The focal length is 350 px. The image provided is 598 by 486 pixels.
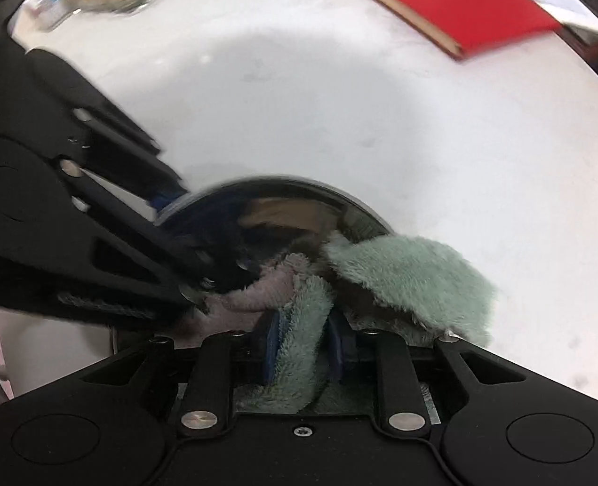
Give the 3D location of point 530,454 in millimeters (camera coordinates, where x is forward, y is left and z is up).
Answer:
(40, -37, -34)

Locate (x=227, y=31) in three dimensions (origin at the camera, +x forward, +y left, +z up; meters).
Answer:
(0.322, 0.076, 0.225)

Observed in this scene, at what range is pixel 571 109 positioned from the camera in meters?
0.306

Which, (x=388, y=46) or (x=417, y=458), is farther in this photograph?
(x=388, y=46)

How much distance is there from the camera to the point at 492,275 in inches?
9.02

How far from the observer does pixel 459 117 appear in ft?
0.933

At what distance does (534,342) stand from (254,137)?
26.7cm

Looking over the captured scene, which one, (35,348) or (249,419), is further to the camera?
(35,348)

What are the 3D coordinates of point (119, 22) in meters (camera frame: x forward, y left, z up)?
(0.337, 0.226, 0.275)

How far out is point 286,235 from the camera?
0.164 metres

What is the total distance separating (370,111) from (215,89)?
13.8 centimetres

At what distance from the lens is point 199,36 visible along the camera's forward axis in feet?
1.046

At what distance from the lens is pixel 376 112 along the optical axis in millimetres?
281

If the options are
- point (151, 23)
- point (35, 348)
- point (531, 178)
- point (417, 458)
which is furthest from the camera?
point (151, 23)

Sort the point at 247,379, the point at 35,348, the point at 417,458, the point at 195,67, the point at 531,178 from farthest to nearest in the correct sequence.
1. the point at 195,67
2. the point at 531,178
3. the point at 35,348
4. the point at 247,379
5. the point at 417,458

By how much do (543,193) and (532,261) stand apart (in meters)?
0.073

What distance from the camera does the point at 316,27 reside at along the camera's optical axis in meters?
0.327

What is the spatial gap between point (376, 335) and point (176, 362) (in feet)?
0.173

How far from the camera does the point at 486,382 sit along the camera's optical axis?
2.74 inches

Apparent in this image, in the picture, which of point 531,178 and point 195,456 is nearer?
point 195,456

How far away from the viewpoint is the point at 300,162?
0.851 ft

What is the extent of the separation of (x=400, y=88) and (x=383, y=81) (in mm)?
17

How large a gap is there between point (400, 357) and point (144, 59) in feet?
1.197
